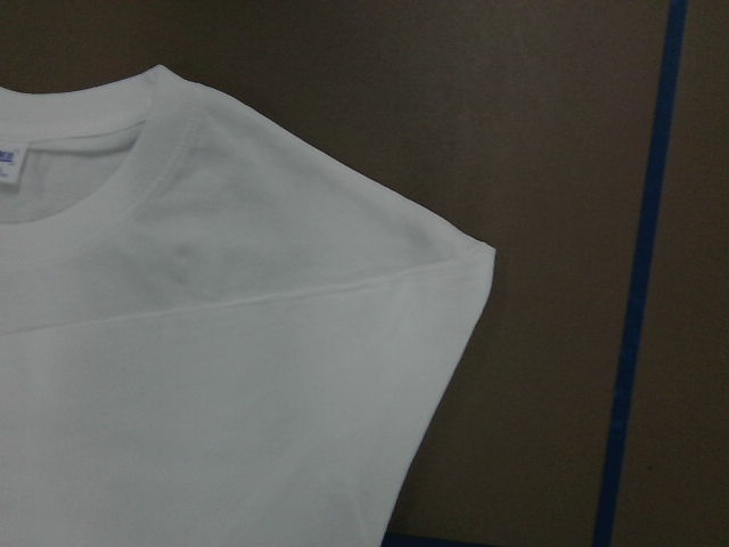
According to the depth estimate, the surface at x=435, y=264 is 28.5 cm from the camera.
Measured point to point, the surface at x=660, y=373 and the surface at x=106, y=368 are 30.2 cm apart.
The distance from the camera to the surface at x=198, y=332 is 28.5 cm.
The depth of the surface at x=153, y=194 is 28.7 cm.
